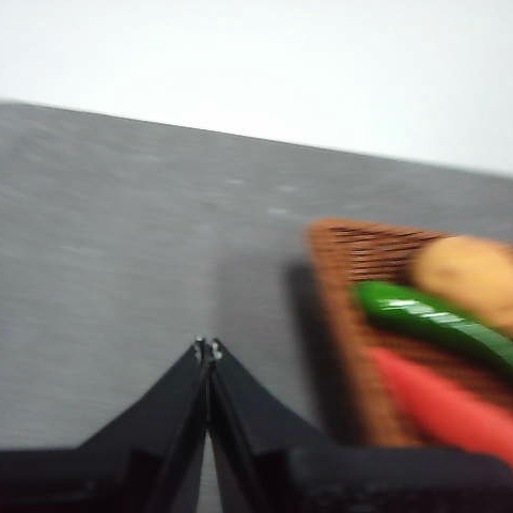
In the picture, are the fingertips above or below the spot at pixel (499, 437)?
above
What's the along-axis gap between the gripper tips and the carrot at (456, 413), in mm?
103 mm
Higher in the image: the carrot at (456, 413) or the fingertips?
the fingertips
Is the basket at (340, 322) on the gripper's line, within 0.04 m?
no
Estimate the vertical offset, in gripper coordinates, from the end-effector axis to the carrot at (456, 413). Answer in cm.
10.0 cm down
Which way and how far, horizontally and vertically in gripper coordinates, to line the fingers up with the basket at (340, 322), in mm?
76 mm to the right, 61 mm down
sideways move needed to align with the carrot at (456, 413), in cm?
13.5 cm to the right
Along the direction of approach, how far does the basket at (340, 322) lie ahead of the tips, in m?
0.133 m
